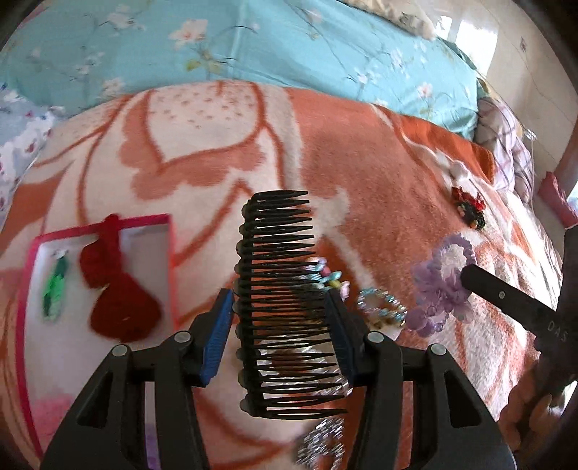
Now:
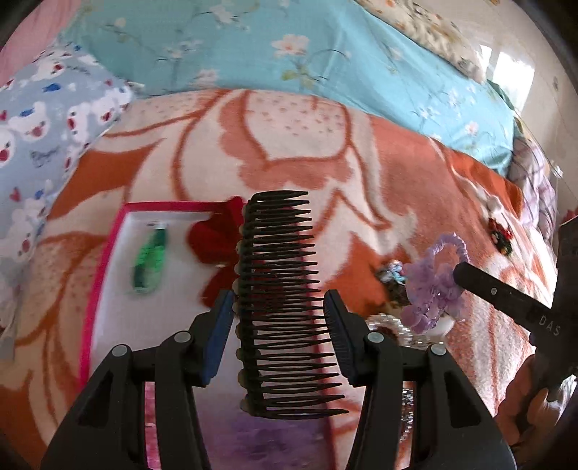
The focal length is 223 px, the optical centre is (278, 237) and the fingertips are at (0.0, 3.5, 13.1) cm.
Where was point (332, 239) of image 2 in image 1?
[224, 244]
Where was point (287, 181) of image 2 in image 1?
[180, 182]
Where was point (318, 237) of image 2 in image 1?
[205, 244]
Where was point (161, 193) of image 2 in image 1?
[68, 219]
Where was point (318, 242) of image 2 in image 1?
[204, 249]
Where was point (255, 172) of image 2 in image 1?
[148, 179]
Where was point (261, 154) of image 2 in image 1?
[157, 158]
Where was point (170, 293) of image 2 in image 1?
[68, 319]
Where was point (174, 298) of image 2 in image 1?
[72, 324]
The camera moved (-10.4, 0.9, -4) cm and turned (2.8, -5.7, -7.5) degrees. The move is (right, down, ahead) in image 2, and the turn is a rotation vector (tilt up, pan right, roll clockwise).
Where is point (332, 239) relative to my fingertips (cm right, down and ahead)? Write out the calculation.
Match in image 1: (224, 244)
Lens distortion: small
Without the rotation = (224, 244) rotated by (-2.8, 5.7, 7.5) degrees = (246, 249)
Disparity in x = 246 - 332 = -86 px
Pixels from centre = 246 - 278 = -32 px
Depth = (focal length * move right - pixels from centre * move ahead) / disparity = (223 * (-10.4) - (-32) * (-4)) / (-86) = (-2319.2 - 128) / (-86) = -2447.2 / (-86) = 28.5 cm
Right of the camera ≈ 7.1 cm
Down from the camera ≈ 0.3 cm
Offset = (right, down, depth) - fingertips = (7.1, 0.3, 28.5) - (0.0, 3.5, 13.1) = (7.1, -3.2, 15.4) cm
Between the fingers? no
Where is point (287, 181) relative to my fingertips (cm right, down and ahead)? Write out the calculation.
Match in image 1: (180, 182)
Lens distortion: too large to triangulate
Depth by eye ≈ 31.8 cm
Right of the camera = (x - centre x) * depth / focal length = (287 - 278) * 31.8 / 223 = 1.3 cm
Down from the camera = (y - centre y) * depth / focal length = (181 - 237) * 31.8 / 223 = -8.0 cm
Offset = (right, down, depth) - fingertips = (1.3, -8.0, 31.8) - (0.0, 3.5, 13.1) = (1.3, -11.5, 18.7) cm
Between the fingers? no
